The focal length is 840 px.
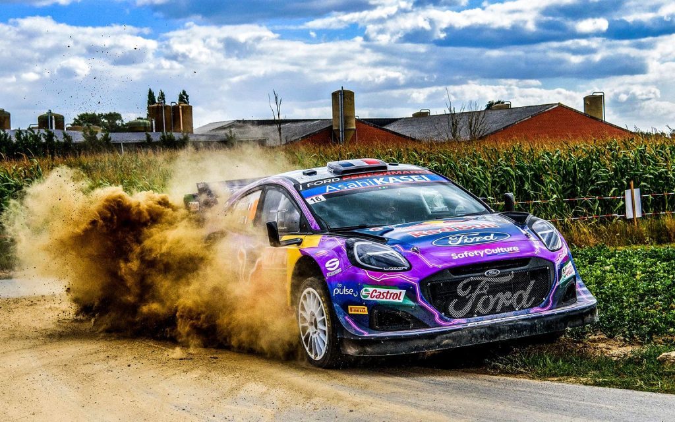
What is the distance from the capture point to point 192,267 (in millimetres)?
9094

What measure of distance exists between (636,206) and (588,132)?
39.0 meters

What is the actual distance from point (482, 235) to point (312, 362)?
70.0 inches

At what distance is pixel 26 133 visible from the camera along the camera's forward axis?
55.6 meters

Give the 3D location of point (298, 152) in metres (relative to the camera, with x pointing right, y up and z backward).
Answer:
(-1.27, 1.88, -26.98)

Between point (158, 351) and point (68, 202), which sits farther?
point (68, 202)

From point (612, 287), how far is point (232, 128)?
6196 centimetres

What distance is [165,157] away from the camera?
95.7ft

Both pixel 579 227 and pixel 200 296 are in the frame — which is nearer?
pixel 200 296

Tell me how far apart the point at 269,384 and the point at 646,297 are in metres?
4.78

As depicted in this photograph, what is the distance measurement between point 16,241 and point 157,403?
1338cm

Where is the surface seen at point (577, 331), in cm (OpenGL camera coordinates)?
(229, -116, -800)

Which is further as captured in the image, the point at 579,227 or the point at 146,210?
the point at 579,227

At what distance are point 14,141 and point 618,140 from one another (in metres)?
43.2

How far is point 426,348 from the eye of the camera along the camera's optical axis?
646cm

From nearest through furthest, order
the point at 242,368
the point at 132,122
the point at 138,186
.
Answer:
the point at 242,368, the point at 138,186, the point at 132,122

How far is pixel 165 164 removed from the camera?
90.4 feet

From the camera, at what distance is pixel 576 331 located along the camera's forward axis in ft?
26.2

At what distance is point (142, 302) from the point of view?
9.60m

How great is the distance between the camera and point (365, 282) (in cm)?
659

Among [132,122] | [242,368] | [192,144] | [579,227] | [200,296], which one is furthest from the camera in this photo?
[132,122]

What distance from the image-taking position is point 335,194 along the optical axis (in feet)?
26.2

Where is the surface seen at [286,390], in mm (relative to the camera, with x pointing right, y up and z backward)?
(-378, -1330, -6184)
